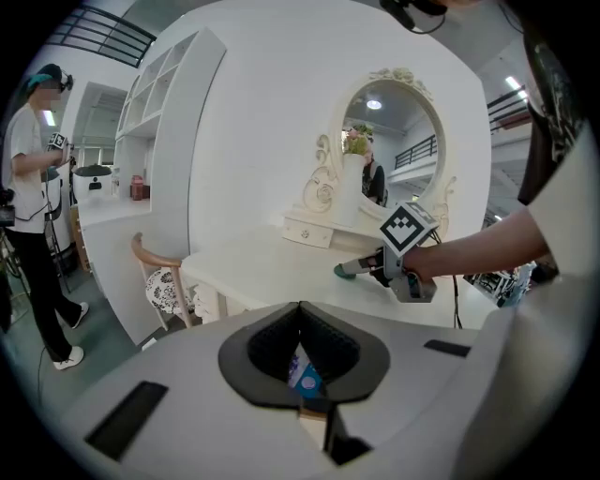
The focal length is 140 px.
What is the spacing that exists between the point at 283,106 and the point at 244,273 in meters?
0.706

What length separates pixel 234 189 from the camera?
65.3cm

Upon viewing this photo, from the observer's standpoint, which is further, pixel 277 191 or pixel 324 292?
pixel 277 191

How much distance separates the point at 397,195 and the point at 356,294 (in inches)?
19.10

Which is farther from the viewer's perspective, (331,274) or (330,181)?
(330,181)

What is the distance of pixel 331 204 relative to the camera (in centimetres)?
49.9

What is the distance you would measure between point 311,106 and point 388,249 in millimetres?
650

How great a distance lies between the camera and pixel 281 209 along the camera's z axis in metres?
0.621

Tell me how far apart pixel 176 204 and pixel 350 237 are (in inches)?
37.39

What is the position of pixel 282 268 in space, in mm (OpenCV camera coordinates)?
(-37, 70, 314)

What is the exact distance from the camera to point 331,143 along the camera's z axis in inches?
18.53

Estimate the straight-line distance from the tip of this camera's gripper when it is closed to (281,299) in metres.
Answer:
0.128

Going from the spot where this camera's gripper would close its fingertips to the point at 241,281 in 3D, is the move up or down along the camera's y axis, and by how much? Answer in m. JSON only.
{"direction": "down", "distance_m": 0.027}

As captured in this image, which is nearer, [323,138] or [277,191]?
[323,138]

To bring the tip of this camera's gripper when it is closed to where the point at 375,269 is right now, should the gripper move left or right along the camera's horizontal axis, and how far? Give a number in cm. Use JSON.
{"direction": "right", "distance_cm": 13.6}

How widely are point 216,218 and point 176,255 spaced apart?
1.261ft

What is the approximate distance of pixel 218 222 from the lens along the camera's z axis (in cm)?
72.2

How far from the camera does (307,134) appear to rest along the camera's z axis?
515mm

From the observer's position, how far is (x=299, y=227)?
0.476 m

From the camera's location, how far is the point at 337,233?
0.565m

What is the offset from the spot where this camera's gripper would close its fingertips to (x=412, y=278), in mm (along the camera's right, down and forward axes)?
(178, 14, 79)

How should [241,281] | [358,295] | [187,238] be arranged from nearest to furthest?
[241,281], [358,295], [187,238]

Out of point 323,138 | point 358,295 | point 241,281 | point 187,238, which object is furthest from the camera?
point 187,238

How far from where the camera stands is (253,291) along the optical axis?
22.7cm

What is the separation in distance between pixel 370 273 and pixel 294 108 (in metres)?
0.701

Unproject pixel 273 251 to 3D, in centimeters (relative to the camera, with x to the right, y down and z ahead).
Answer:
(-7.1, 3.9, 38.8)

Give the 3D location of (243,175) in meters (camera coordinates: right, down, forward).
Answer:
(-0.268, -0.299, 0.625)
